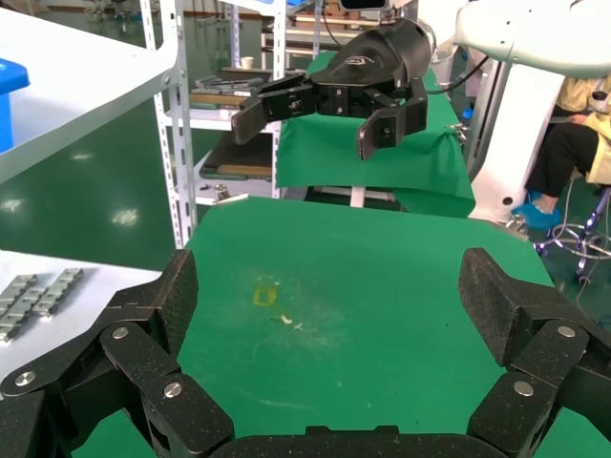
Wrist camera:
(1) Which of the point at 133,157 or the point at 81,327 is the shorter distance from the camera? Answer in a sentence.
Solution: From the camera's viewpoint, the closer of the point at 133,157 and the point at 81,327 is the point at 81,327.
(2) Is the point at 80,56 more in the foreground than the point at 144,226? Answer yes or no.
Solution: yes
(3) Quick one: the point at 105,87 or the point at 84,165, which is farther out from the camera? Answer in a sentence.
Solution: In this photo, of the point at 84,165 and the point at 105,87, the more distant one is the point at 84,165.
